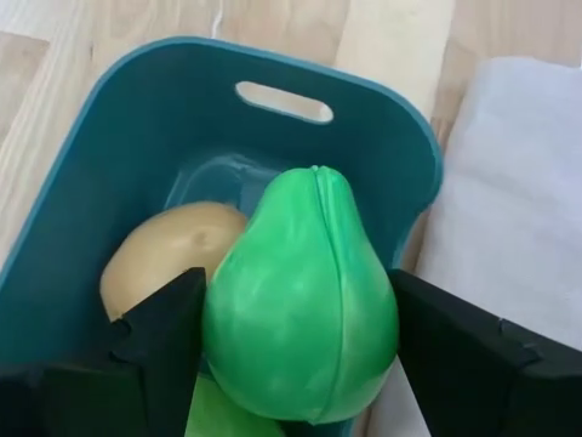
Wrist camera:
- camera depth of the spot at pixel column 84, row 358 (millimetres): 58
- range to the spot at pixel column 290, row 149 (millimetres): 157
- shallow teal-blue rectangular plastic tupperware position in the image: column 387, row 115
